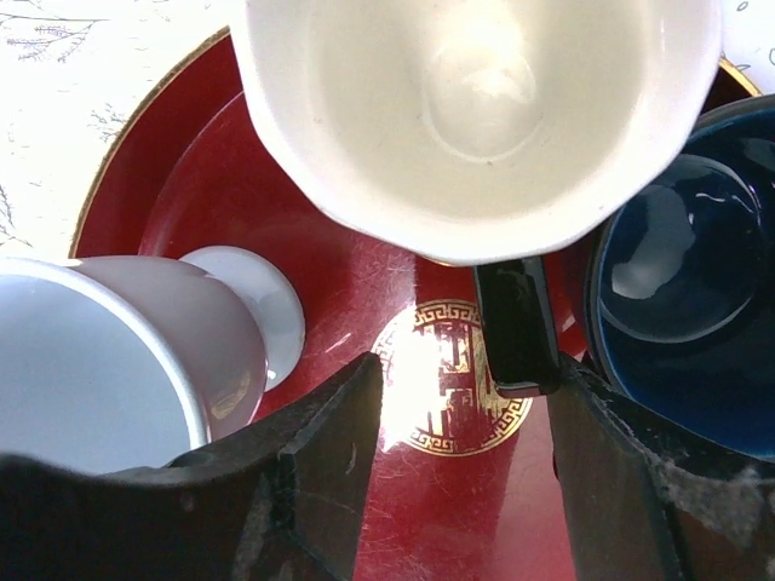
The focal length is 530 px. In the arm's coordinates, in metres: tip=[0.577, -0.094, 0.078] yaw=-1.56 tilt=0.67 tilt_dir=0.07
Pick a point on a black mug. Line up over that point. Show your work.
Black mug: at (769, 283)
Going straight down, the gripper lands at: (472, 313)
Offset right in the image ≈ 0.099 m
Offset up in the image ≈ 0.017 m
Image right, in the arm's axes = (cos(yaw), sin(yaw)) = (cos(-1.56), sin(-1.56)) = (0.011, -1.000)
Image up, in the arm's axes = (-sin(yaw), cos(yaw)) = (1.000, 0.011)
Move = offset right · image right + offset up · image up = 0.099 · (0.011, -1.000) + 0.017 · (1.000, 0.011) = (0.018, -0.099) m
New position = tip + move = (0.577, -0.094) + (0.018, -0.099) = (0.595, -0.193) m
Distance to move = √(0.018² + (-0.099)²) = 0.101 m
Already lined up (within 0.02 m)? 0.101 ≥ 0.02, so no
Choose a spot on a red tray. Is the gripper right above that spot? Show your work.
Red tray: at (191, 190)
Going straight down, the gripper lands at: (472, 313)
Offset right in the image ≈ -0.104 m
Offset up in the image ≈ 0.048 m
Image right, in the arm's axes = (cos(yaw), sin(yaw)) = (cos(-1.56), sin(-1.56)) = (0.011, -1.000)
Image up, in the arm's axes = (-sin(yaw), cos(yaw)) = (1.000, 0.011)
Move = offset right · image right + offset up · image up = -0.104 · (0.011, -1.000) + 0.048 · (1.000, 0.011) = (0.047, 0.105) m
New position = tip + move = (0.577, -0.094) + (0.047, 0.105) = (0.624, 0.011) m
Distance to move = √(0.047² + 0.105²) = 0.115 m
Lined up (within 0.02 m)? 0.115 ≥ 0.02, so no
